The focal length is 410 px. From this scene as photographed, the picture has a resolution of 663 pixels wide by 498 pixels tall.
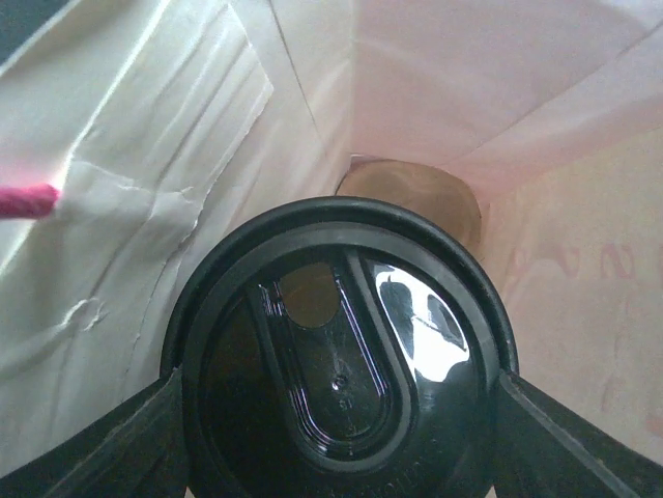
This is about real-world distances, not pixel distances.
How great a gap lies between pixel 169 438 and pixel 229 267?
0.039 metres

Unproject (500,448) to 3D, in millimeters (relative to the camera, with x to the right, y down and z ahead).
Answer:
(39, 44, 90)

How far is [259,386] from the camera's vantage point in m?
0.089

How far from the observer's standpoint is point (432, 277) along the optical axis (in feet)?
0.293

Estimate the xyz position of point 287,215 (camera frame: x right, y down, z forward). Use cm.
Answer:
(-0.9, -0.8, 9.3)

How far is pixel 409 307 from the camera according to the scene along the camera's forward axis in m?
0.091

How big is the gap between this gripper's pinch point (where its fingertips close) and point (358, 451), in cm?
1.4

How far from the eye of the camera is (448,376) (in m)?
0.088

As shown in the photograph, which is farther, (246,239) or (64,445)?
(246,239)

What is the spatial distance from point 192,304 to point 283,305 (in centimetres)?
2.1

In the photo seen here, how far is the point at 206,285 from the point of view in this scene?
9.3 centimetres

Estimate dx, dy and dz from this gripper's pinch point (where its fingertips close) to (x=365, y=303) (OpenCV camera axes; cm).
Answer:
(0.6, -2.1, -0.5)

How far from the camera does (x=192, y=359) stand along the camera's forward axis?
0.088 metres

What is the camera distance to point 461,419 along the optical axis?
0.286ft

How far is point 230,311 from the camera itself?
9.0 cm

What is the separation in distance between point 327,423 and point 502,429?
0.039 m

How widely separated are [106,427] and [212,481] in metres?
0.030

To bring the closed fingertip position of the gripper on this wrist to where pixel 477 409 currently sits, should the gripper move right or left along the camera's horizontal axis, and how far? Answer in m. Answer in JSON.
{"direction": "right", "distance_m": 0.030}

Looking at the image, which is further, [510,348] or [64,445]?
[510,348]

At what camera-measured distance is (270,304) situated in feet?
0.300

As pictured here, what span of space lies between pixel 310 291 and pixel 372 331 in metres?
0.017

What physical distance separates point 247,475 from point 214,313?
0.035 m

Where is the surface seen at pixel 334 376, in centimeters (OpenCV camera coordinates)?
(0.1, 2.8, 8.9)
